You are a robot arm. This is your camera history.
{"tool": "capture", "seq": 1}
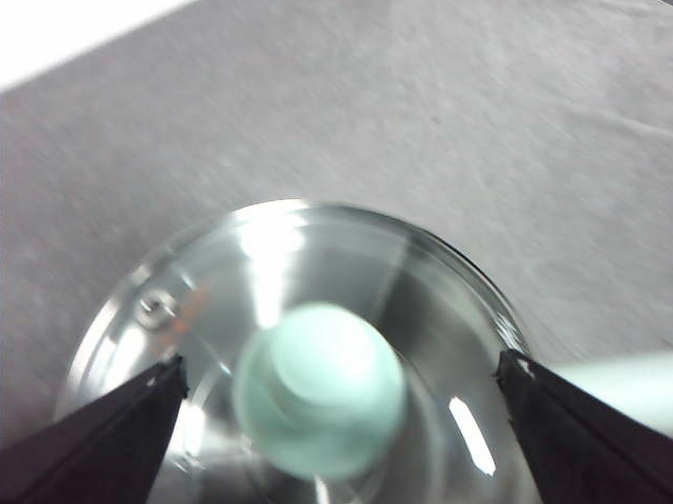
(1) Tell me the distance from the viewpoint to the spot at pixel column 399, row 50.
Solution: 0.485m.
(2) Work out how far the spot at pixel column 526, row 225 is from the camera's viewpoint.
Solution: 0.380m.
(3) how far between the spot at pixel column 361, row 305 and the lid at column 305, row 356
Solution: 0.084m.
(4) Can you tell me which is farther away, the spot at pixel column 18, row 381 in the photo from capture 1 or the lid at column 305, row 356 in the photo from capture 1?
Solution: The spot at pixel column 18, row 381 in the photo from capture 1.
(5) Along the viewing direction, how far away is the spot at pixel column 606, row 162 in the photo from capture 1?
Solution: 0.420m.
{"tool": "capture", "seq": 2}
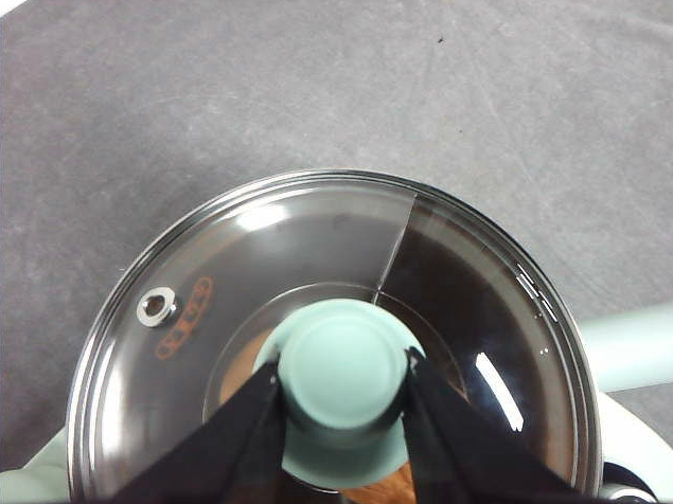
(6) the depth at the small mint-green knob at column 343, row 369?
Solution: 0.109m.
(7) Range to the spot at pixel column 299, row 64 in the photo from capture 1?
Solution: 0.464m.
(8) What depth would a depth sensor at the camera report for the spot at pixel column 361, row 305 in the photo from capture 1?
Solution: 0.204m.
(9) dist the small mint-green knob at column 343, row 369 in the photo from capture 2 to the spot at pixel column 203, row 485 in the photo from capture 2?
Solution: 0.044m.
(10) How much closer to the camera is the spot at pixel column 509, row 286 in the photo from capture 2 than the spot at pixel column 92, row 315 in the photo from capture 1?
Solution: 0.154m.
